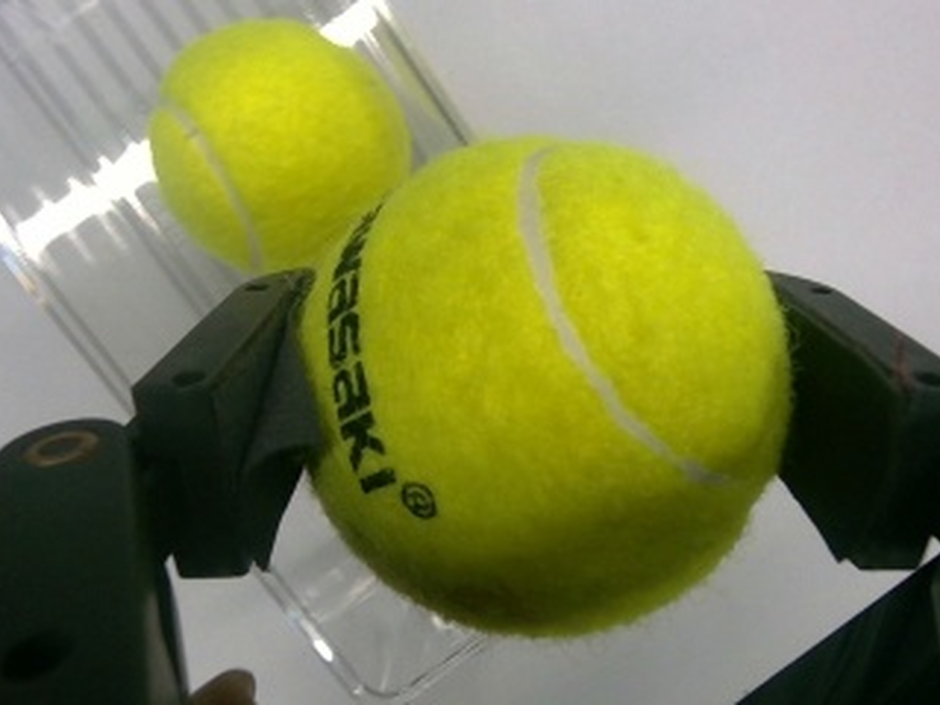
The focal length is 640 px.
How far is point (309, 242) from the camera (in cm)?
15.9
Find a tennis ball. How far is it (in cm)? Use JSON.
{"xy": [280, 148], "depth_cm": 14.5}
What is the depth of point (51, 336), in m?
0.207
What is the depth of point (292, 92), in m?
0.146
